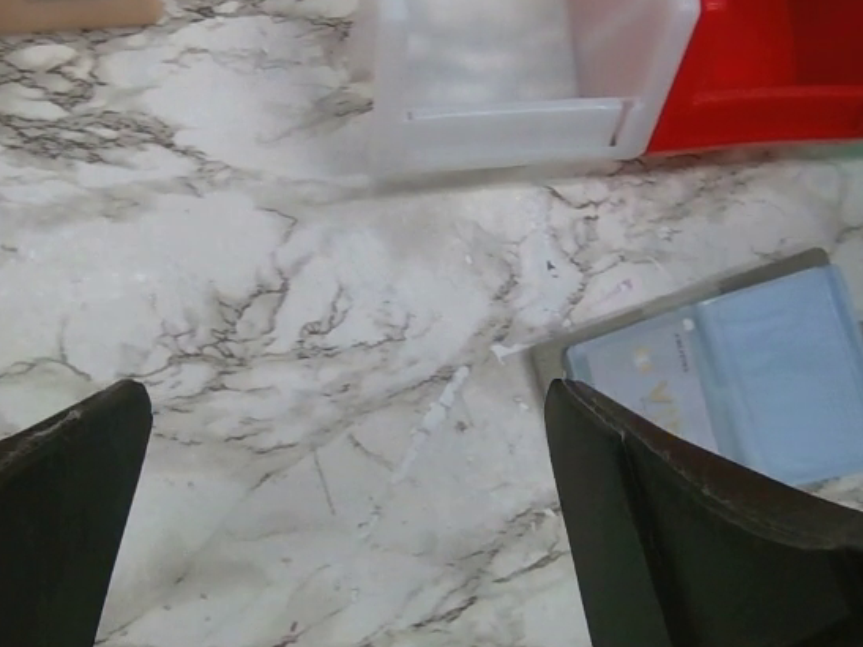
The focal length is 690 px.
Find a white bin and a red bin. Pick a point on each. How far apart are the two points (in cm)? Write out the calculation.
White bin: at (518, 52), depth ≈ 31.8 cm
Red bin: at (830, 18), depth ≈ 32.2 cm
Offset in the image plane ≈ 15.1 cm
Depth offset = 32.2 − 31.8 = 0.4 cm
Straight-line distance = √(offset in the image plane² + depth offset²) = √(15.1² + 0.4²) = 15.1 cm
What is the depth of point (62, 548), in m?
0.106
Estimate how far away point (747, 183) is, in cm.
33.7
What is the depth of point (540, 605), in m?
0.307
